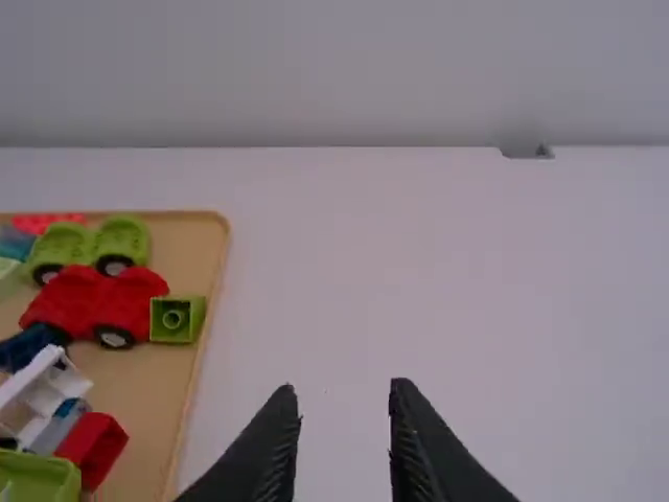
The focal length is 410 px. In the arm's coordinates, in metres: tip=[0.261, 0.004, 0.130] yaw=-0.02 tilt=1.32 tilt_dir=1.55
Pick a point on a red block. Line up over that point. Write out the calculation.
Red block: at (96, 441)
Spot straight below the gripper: below the picture
Error right in the picture: about -0.141 m
Error up in the picture: about 0.056 m
Picture right, in the arm's axes = (cos(yaw), sin(yaw)) = (cos(-0.02), sin(-0.02)) = (1.000, -0.020)
Picture up, in the arm's axes = (-sin(yaw), cos(yaw)) = (0.020, 1.000)
Move = error right * picture right + error up * picture up = -0.141 * (1.000, -0.020) + 0.056 * (0.020, 1.000) = (-0.140, 0.059) m
Goal = tip + move = (0.261, 0.004) + (-0.140, 0.059) = (0.121, 0.063) m
Distance to move = sqrt((-0.140)^2 + 0.059^2) = 0.152 m
Lined up to begin with (within 0.02 m)? 0.152 >= 0.02, so no
